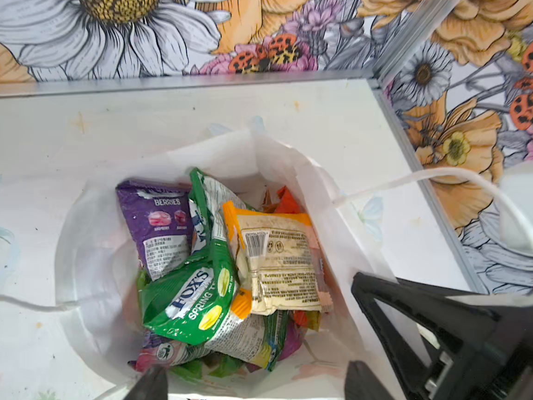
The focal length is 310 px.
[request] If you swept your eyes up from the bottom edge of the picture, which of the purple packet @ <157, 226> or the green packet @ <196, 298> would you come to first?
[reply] The green packet.
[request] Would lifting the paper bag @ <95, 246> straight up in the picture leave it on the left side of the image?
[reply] Yes.
